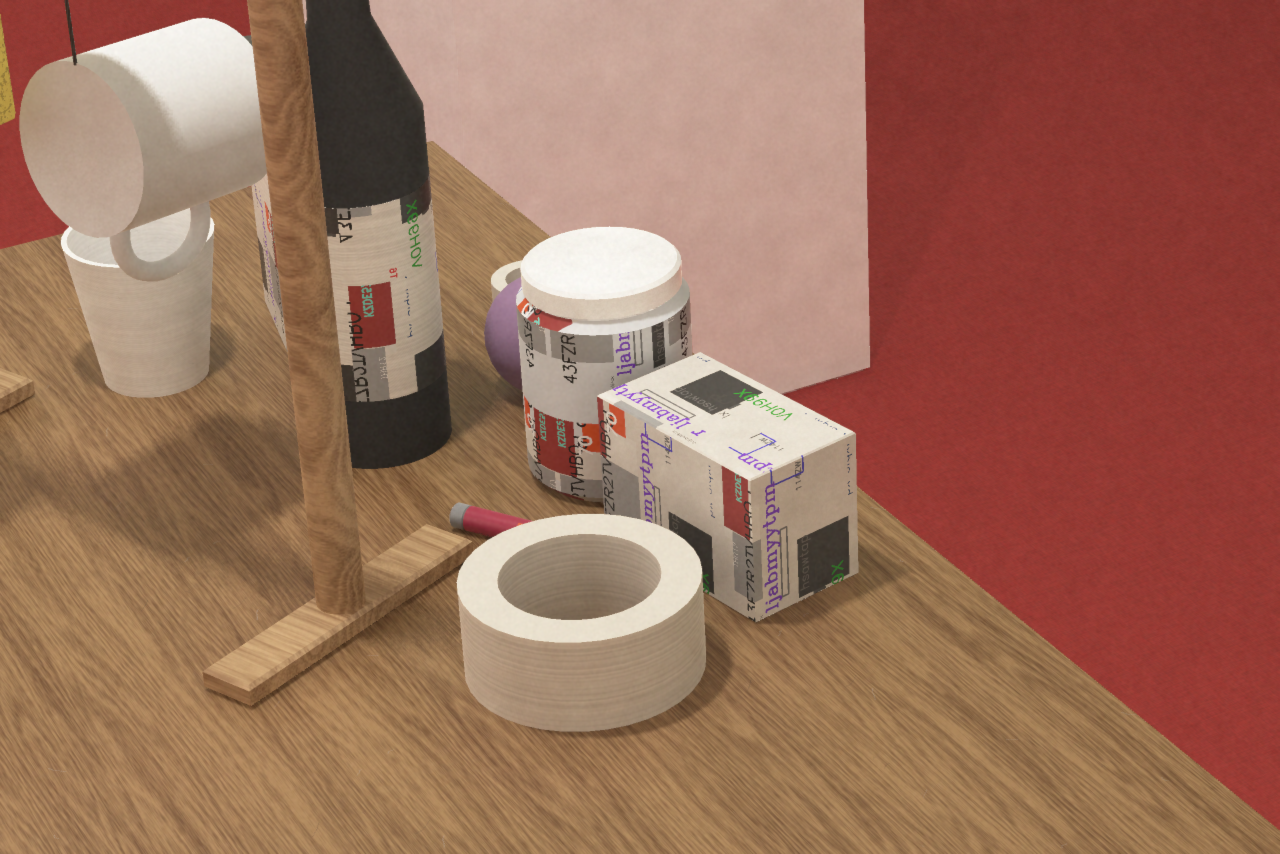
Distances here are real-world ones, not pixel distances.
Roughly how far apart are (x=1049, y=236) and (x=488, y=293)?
1.648m

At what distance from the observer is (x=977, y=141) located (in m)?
3.650

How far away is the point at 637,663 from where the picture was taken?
1.461 meters

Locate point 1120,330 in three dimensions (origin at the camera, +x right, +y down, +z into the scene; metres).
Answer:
(0.479, -0.096, 3.230)

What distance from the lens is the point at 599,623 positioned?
1.460m

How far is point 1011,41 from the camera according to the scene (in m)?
3.902

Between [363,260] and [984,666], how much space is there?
38.1cm

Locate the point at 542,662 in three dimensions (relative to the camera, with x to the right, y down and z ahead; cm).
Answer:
(-4.4, 10.6, 145.6)

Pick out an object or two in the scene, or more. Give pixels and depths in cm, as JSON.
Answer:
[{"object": "cup", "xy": [145, 316], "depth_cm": 174.4}, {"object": "mug", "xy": [145, 135], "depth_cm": 150.4}]

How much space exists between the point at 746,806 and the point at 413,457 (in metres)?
0.360

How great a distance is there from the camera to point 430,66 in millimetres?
2879

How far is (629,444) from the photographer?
157.8 cm

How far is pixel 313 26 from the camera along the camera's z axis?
160.3cm

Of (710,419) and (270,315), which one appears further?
(270,315)

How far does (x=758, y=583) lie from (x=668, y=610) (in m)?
0.080

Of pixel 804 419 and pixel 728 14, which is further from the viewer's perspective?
pixel 728 14

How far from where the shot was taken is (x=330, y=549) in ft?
5.017

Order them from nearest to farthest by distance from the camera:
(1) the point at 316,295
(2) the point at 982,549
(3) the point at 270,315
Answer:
(1) the point at 316,295 → (3) the point at 270,315 → (2) the point at 982,549
